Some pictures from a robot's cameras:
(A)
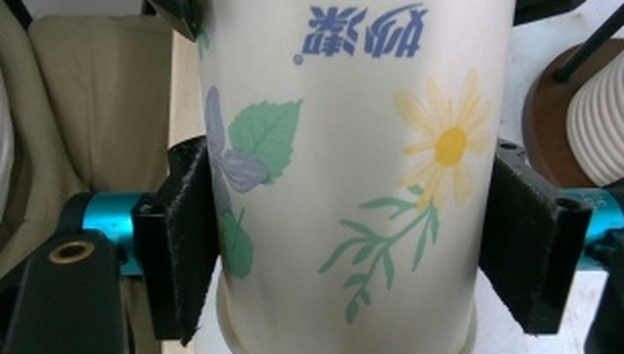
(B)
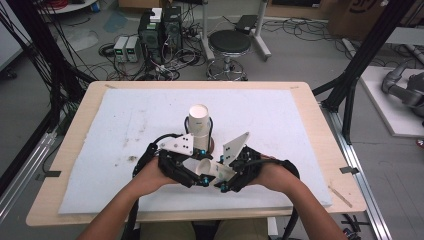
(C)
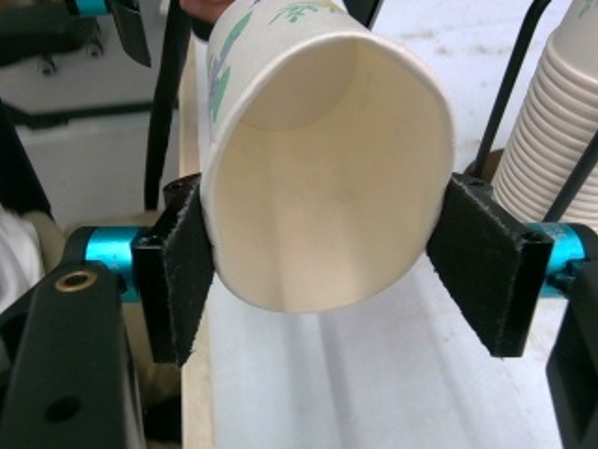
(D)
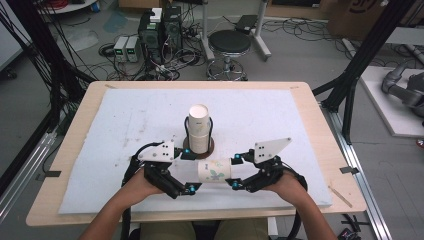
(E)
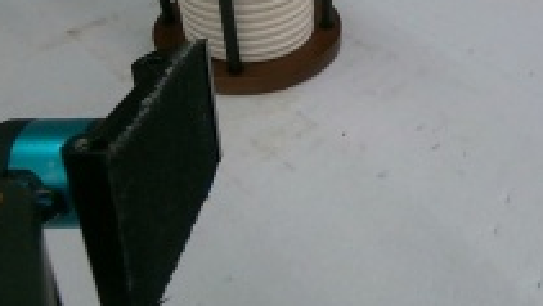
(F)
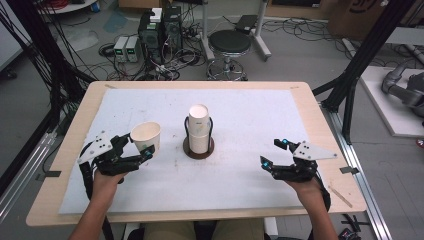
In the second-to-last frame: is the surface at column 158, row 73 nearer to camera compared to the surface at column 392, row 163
Yes.
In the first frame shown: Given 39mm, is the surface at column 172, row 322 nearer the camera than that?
No.
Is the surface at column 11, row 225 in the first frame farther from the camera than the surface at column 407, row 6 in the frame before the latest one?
No.
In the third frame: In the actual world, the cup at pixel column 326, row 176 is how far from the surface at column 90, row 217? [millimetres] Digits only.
1173
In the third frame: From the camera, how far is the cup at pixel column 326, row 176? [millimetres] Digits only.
143
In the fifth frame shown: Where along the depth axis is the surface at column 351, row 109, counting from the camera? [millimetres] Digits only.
280
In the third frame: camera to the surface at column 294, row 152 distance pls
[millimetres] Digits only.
153
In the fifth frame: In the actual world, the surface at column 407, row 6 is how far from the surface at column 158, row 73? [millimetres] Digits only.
286
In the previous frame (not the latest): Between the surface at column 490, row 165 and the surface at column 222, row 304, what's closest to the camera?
surface at column 222, row 304
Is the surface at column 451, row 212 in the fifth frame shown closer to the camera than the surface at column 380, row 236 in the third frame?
No.
